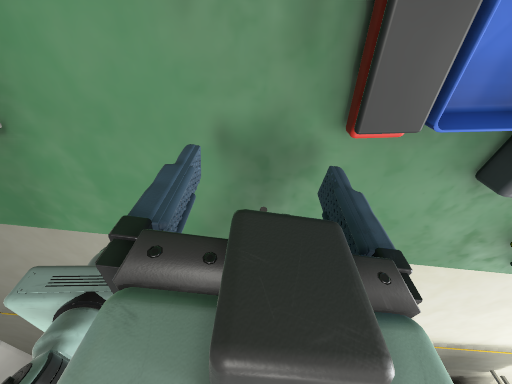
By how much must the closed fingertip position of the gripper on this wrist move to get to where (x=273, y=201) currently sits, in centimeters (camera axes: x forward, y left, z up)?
(14.3, -2.0, -3.0)

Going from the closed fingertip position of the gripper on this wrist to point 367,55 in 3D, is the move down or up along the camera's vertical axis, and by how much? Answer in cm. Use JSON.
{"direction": "up", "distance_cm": 10.0}

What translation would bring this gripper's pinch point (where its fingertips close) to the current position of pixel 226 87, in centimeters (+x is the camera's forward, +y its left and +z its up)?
(5.0, 3.6, 9.0)

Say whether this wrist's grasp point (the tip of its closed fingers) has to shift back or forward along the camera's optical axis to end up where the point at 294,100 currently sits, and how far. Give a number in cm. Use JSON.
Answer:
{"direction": "forward", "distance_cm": 5.6}

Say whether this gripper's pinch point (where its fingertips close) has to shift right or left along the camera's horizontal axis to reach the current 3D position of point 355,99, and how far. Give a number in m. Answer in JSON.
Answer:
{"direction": "right", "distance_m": 0.091}

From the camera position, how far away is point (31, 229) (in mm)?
1700

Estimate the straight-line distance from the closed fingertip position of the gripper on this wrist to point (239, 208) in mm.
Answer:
162

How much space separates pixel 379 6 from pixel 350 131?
97 millimetres

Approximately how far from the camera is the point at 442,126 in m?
0.18

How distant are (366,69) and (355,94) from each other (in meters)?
0.02

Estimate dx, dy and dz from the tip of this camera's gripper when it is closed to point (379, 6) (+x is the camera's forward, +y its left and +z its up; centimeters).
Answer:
(-0.3, -8.8, 12.5)

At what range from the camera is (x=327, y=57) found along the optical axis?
0.19 m

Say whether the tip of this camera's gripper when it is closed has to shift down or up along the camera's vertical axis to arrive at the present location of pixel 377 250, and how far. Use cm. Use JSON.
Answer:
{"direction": "down", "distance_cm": 4.3}

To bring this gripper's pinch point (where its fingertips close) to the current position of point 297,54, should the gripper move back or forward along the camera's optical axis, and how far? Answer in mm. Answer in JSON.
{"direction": "forward", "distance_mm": 31}

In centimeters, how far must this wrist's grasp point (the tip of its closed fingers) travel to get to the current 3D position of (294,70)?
11.3

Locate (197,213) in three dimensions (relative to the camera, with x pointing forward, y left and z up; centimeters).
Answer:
(32.1, 9.2, -3.4)

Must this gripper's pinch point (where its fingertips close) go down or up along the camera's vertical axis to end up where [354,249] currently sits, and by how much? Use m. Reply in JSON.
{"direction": "down", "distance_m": 0.046}

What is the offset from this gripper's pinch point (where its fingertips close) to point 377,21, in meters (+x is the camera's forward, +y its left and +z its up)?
(0.000, -0.088, 0.116)

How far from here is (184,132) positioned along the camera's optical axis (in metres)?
0.24
